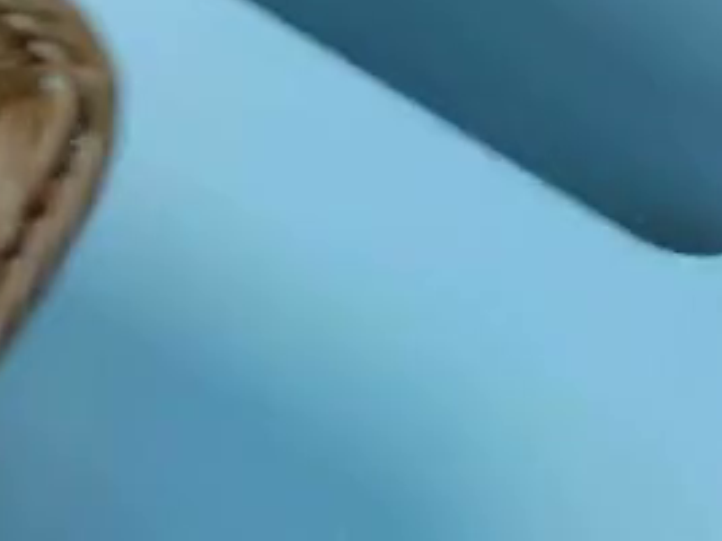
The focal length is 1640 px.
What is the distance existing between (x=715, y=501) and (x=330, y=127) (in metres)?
0.158

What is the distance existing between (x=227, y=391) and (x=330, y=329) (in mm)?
37

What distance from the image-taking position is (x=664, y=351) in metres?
0.505

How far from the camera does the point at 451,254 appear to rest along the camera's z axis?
0.487 metres

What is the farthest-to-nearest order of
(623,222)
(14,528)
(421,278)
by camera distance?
1. (623,222)
2. (421,278)
3. (14,528)

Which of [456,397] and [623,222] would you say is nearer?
[456,397]

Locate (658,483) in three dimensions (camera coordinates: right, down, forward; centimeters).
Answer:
(8.6, 6.2, 48.9)

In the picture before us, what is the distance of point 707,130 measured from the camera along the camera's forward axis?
1.770 ft

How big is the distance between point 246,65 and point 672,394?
0.527 ft

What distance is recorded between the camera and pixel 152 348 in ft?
1.449

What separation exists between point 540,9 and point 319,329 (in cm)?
13.2

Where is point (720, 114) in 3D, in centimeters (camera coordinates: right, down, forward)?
(11.3, -5.0, 53.1)

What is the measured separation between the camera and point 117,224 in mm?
449

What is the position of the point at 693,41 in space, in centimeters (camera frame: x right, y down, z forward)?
(10.0, -6.9, 50.5)

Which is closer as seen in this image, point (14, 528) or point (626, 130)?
point (14, 528)

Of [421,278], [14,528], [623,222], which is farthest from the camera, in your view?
[623,222]

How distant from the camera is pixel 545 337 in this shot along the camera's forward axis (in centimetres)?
49.0

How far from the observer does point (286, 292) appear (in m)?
0.462

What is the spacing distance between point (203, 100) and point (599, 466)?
156mm

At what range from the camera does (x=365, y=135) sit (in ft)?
1.603

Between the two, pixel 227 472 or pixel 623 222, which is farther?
pixel 623 222

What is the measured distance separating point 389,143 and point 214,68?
0.188 ft

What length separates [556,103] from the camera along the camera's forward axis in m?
0.557
